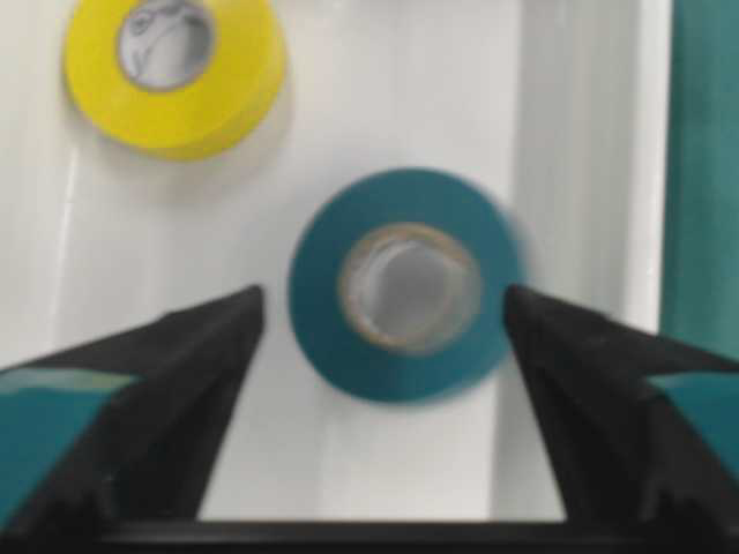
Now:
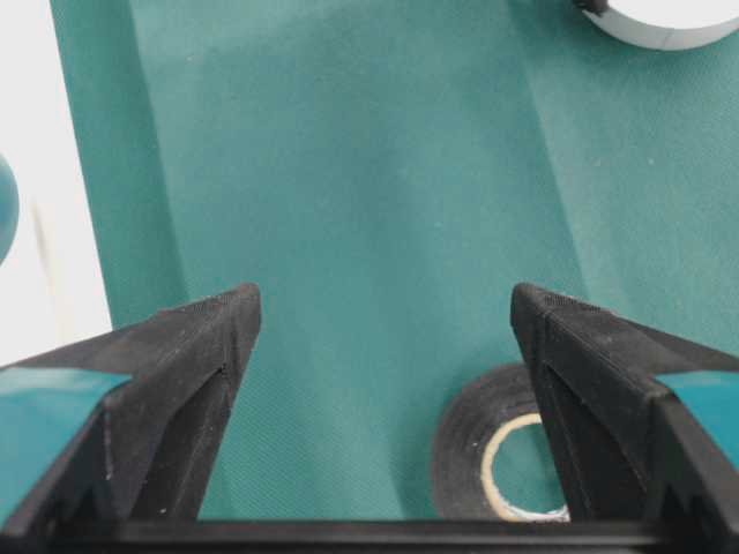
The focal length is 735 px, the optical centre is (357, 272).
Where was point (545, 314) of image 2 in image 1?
on the gripper
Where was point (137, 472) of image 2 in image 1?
on the gripper
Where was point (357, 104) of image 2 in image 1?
out of view
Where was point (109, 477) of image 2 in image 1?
on the gripper
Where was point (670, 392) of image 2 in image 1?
on the gripper
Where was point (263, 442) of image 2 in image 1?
out of view
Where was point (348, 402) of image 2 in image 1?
out of view
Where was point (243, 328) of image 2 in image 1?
on the gripper
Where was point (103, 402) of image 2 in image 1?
on the gripper
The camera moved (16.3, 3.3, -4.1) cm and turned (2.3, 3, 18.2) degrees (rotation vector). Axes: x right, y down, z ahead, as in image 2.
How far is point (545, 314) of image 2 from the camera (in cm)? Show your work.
Same point in image 1: it moves with the camera, so can't triangulate
Depth by eye ≈ 13.8 cm
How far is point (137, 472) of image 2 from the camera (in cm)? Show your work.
Same point in image 1: it moves with the camera, so can't triangulate
Depth by eye ≈ 10.7 cm
